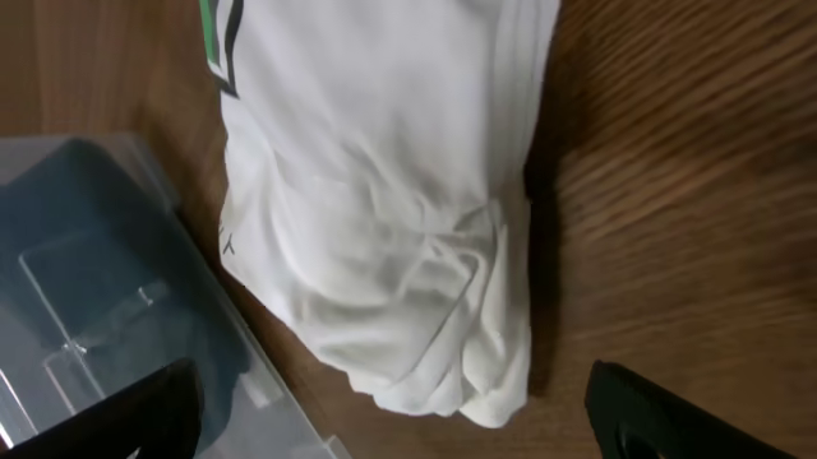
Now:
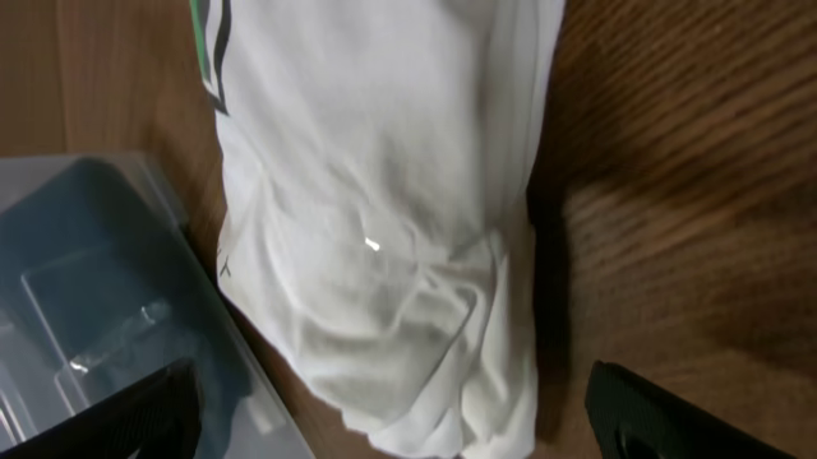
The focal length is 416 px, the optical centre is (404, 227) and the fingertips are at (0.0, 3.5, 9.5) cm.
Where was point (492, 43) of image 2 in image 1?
[498, 29]
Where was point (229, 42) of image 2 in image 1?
[240, 25]
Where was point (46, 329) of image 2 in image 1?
[48, 310]
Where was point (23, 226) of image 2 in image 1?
[17, 207]
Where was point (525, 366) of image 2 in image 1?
[520, 326]
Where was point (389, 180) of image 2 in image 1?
[401, 157]
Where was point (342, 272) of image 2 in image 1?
[351, 245]
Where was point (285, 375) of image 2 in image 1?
[283, 351]
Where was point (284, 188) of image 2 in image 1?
[293, 166]
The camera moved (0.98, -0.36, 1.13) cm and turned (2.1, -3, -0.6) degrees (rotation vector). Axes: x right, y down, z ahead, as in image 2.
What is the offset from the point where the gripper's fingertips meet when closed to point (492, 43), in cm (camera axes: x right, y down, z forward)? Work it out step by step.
Same point in image 1: (498, 29)
Lens distortion: small
Corrected for the turn = (498, 29) rotated by (-2.1, 3, 0.6) degrees = (521, 46)
Parallax in x = 521 − 492 = 29 px
Pixels from centre = 521 − 404 = 117 px
Depth = (focal length × move right − pixels from centre × move ahead) / parallax = (416 × 0.98 − 117 × 1.13) / 29 = (407.68 − 132.21) / 29 = 275.47 / 29 = 9.5 cm
Right of the camera = (x − centre x) × depth / focal length = (492 − 404) × 9.5 / 416 = 2.0 cm
Down from the camera = (y − centre y) × depth / focal length = (43 − 227) × 9.5 / 416 = -4.2 cm
From the fingertips = (right, down, depth) − fingertips = (2.0, -4.2, 9.5) − (0.0, 3.5, 9.5) = (2.0, -7.7, 0.0) cm
Would the fingertips close on that exact spot? no
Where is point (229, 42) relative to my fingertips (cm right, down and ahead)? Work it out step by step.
Same point in image 1: (240, 25)
Lens distortion: small
Corrected for the turn = (240, 25) rotated by (-2.1, 3, 0.6) degrees = (269, 46)
Parallax in x = 269 − 229 = 40 px
Pixels from centre = 269 − 404 = -135 px
Depth = (focal length × move right − pixels from centre × move ahead) / parallax = (416 × 0.98 − (-135) × 1.13) / 40 = (407.68 − (-152.55)) / 40 = 560.23 / 40 = 14.0 cm
Right of the camera = (x − centre x) × depth / focal length = (229 − 404) × 14.0 / 416 = -5.9 cm
Down from the camera = (y − centre y) × depth / focal length = (42 − 227) × 14.0 / 416 = -6.2 cm
From the fingertips = (right, down, depth) − fingertips = (-5.9, -6.2, 14.0) − (0.0, 3.5, 9.5) = (-5.9, -9.7, 4.5) cm
Would the fingertips close on that exact spot? no
